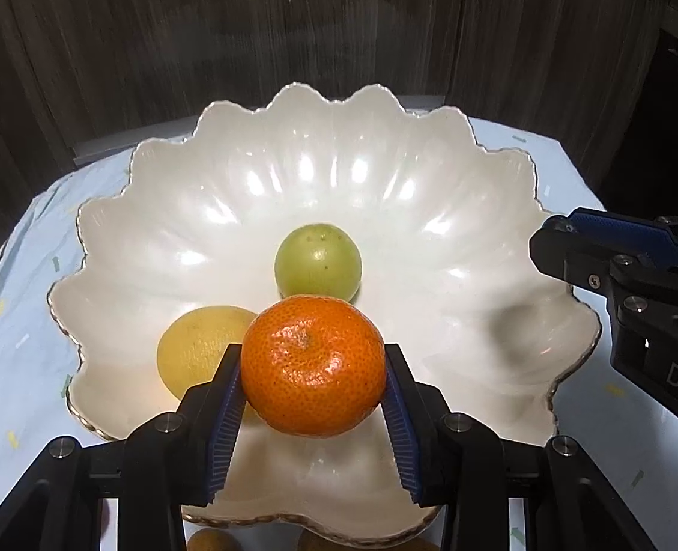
From the camera's point of view, is the green fruit at <317, 259> or the spot at pixel <388, 127> farther away?
The spot at pixel <388, 127>

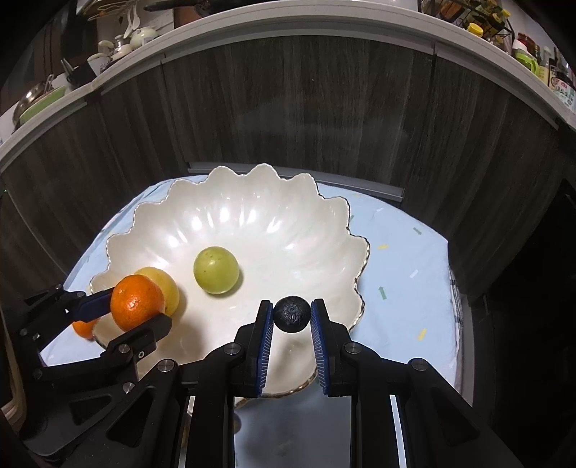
From the camera's point of view, is the orange at <136, 302> or the pale blue cloth at <403, 252> farther away?
The pale blue cloth

